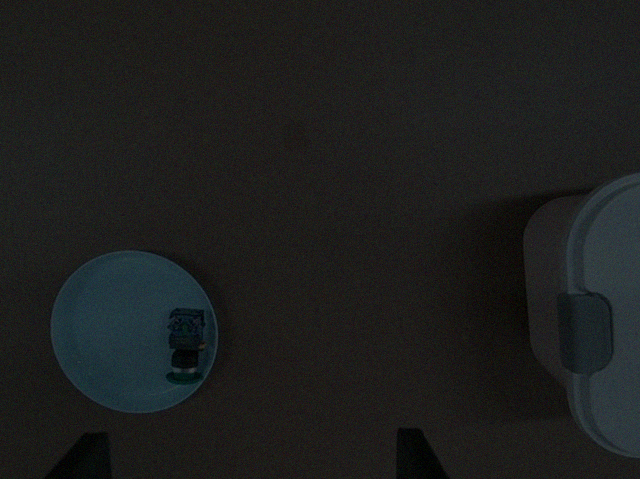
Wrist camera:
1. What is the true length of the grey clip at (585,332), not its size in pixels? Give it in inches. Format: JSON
{"result_in": 2.6}
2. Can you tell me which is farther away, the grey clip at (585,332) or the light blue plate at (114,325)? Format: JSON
{"result": "light blue plate"}
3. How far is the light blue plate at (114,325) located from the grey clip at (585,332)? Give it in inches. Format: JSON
{"result_in": 18.2}
